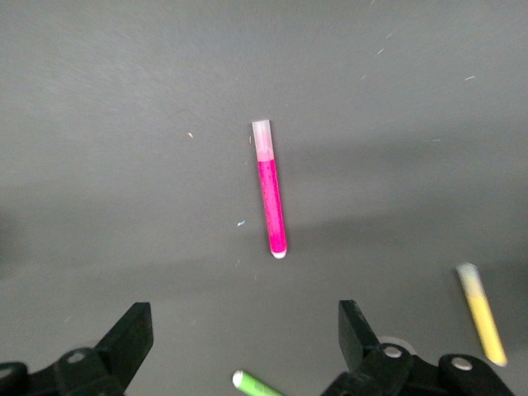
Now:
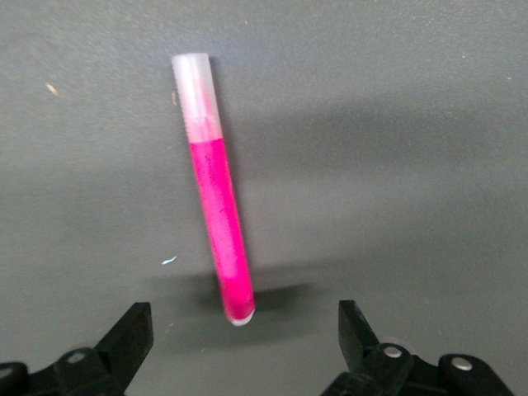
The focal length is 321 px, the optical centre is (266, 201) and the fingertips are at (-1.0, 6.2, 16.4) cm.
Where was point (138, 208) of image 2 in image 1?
[226, 194]
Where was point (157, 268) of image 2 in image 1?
[234, 228]
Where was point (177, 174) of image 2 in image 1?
[249, 176]
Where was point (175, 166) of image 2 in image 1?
[248, 172]
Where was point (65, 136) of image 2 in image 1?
[193, 158]
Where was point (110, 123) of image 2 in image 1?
[216, 151]
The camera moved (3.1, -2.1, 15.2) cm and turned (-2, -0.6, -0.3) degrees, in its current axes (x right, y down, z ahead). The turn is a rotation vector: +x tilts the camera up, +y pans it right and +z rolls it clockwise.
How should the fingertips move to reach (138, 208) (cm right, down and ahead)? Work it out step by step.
Same point in image 1: (226, 194)
Lens distortion: small
With the camera's turn undone = (226, 194) rotated by (2, 0.6, 0.3) degrees = (229, 183)
Parallax in x = 229 - 138 = 91 px
Pixels from centre = 229 - 266 = -37 px
Depth = (focal length * move right - pixels from centre * move ahead) / parallax = (321 * 3.1 - (-37) * 15.2) / 91 = (995.1 - (-562.4)) / 91 = 1557.5 / 91 = 17.1 cm
Right of the camera = (x - centre x) * depth / focal length = (138 - 266) * 17.1 / 321 = -6.8 cm
Down from the camera = (y - centre y) * depth / focal length = (208 - 201) * 17.1 / 321 = 0.4 cm
Offset = (right, down, depth) - fingertips = (-6.8, 0.4, 17.1) - (-1.0, 6.2, 16.4) = (-5.8, -5.8, 0.7) cm
Is that point where the fingertips would close? no
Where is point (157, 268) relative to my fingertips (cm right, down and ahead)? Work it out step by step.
Same point in image 1: (234, 228)
Lens distortion: small
With the camera's turn undone = (234, 228) rotated by (2, 0.6, 0.3) degrees = (237, 217)
Parallax in x = 237 - 157 = 80 px
Pixels from centre = 237 - 266 = -29 px
Depth = (focal length * move right - pixels from centre * move ahead) / parallax = (321 * 3.1 - (-29) * 15.2) / 80 = (995.1 - (-440.8)) / 80 = 1435.9 / 80 = 17.9 cm
Right of the camera = (x - centre x) * depth / focal length = (157 - 266) * 17.9 / 321 = -6.1 cm
Down from the camera = (y - centre y) * depth / focal length = (268 - 201) * 17.9 / 321 = 3.7 cm
Offset = (right, down, depth) - fingertips = (-6.1, 3.7, 17.9) - (-1.0, 6.2, 16.4) = (-5.1, -2.5, 1.5) cm
Is that point where the fingertips would close? no
